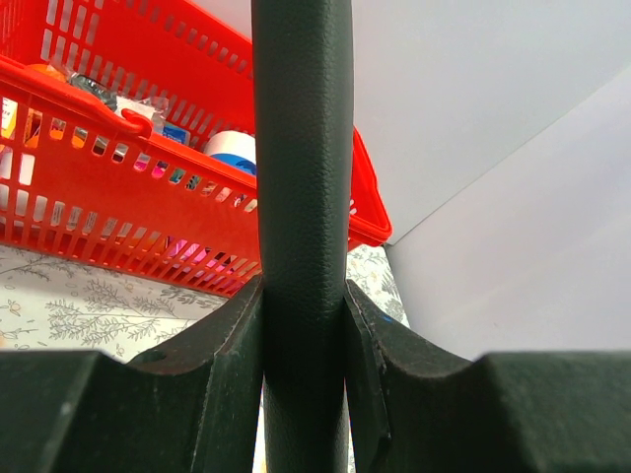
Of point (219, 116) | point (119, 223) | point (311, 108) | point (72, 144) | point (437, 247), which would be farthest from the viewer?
point (437, 247)

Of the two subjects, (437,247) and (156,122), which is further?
(437,247)

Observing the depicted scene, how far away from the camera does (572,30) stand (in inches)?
24.28

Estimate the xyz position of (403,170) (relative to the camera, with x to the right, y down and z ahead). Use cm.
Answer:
(19.8, -14.3, 79.9)

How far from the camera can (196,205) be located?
0.379 m

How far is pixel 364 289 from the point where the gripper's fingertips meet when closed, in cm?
65.6

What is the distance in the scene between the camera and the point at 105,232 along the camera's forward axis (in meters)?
0.404

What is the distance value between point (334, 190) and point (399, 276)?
0.850m

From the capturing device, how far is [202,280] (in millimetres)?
499

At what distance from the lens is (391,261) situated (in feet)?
3.184

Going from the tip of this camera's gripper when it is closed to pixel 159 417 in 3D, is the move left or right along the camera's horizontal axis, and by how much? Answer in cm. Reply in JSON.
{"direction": "left", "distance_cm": 1.8}

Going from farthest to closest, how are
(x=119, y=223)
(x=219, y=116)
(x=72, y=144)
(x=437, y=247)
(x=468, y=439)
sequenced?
(x=437, y=247), (x=219, y=116), (x=119, y=223), (x=72, y=144), (x=468, y=439)

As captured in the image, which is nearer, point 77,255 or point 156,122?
point 77,255

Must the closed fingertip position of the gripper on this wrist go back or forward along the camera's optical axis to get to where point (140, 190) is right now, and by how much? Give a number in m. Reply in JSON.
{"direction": "forward", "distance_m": 0.206}

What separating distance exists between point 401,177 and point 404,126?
0.415 ft

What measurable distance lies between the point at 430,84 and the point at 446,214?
1.064 ft

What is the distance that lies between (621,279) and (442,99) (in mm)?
405

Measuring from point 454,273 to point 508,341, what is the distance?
17.9 cm

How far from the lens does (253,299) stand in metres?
0.117

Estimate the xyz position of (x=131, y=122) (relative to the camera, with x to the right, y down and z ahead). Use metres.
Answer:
(-0.131, -0.087, 0.286)

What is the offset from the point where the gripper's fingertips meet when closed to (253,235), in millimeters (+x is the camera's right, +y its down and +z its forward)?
(-58, -24, 277)

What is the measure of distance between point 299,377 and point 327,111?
0.082m

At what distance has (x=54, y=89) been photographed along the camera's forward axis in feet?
0.847

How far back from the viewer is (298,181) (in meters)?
0.113

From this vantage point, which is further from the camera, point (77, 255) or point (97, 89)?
point (97, 89)

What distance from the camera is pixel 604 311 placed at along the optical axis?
587 mm

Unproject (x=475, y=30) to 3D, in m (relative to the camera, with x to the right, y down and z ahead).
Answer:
(0.263, -0.329, 0.599)
